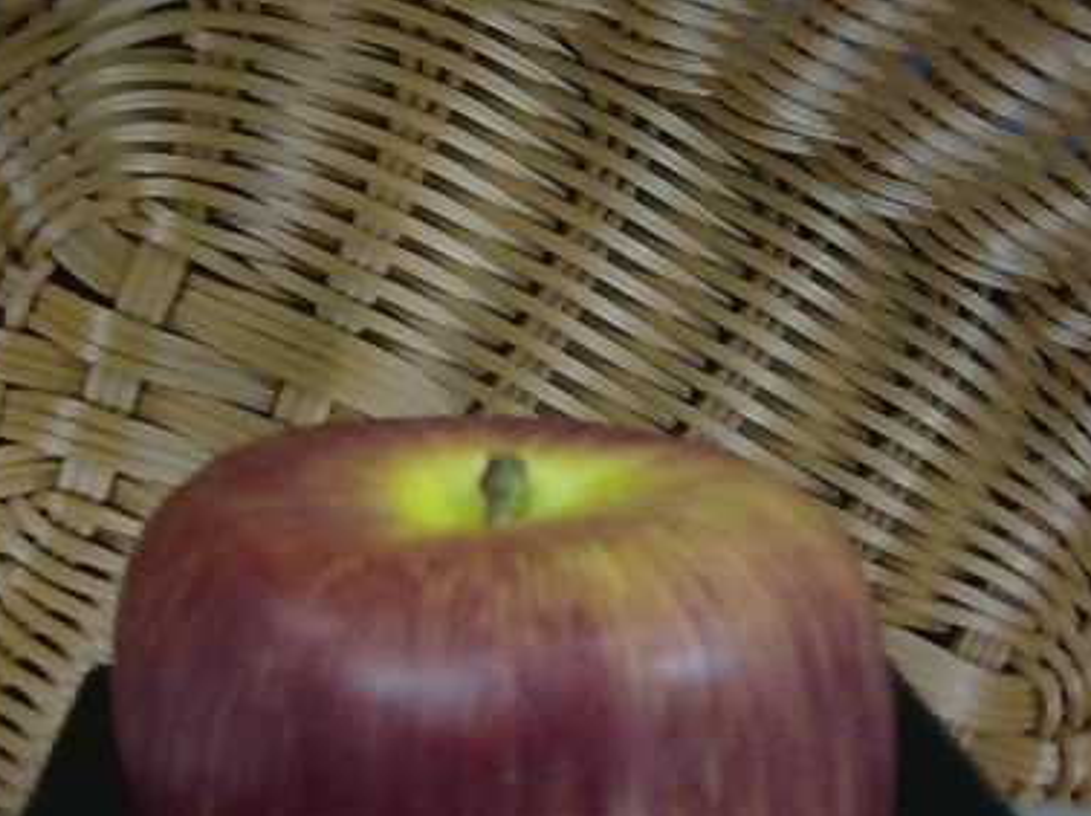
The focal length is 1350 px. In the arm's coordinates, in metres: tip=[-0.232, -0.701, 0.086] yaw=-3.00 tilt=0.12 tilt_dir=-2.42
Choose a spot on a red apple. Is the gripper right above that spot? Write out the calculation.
Red apple: pixel (476, 669)
Where the gripper would land: (481, 713)
Offset right in the picture ≈ -0.006 m
Offset up in the picture ≈ 0.021 m
Picture right, in the arm's axes = (cos(yaw), sin(yaw)) = (cos(-3.00), sin(-3.00)) = (-0.990, -0.141)
Picture up, in the arm's axes = (-sin(yaw), cos(yaw)) = (0.141, -0.990)
Move = offset right * picture right + offset up * picture up = -0.006 * (-0.990, -0.141) + 0.021 * (0.141, -0.990) = (0.009, -0.020) m
Target = tip + move = (-0.232, -0.701) + (0.009, -0.020) = (-0.223, -0.721) m
Length of the move = sqrt(0.009^2 + (-0.020)^2) = 0.022 m
Lined up (within 0.02 m)? 0.022 >= 0.02, so no
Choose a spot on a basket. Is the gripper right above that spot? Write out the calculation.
Basket: pixel (160, 13)
Where the gripper would land: (481, 713)
Offset right in the picture ≈ -0.039 m
Offset up in the picture ≈ 0.091 m
Picture right, in the arm's axes = (cos(yaw), sin(yaw)) = (cos(-3.00), sin(-3.00)) = (-0.990, -0.141)
Picture up, in the arm's axes = (-sin(yaw), cos(yaw)) = (0.141, -0.990)
Move = offset right * picture right + offset up * picture up = -0.039 * (-0.990, -0.141) + 0.091 * (0.141, -0.990) = (0.051, -0.085) m
Target = tip + move = (-0.232, -0.701) + (0.051, -0.085) = (-0.181, -0.786) m
Length of the move = sqrt(0.051^2 + (-0.085)^2) = 0.099 m
Lined up (within 0.02 m)? 0.099 >= 0.02, so no
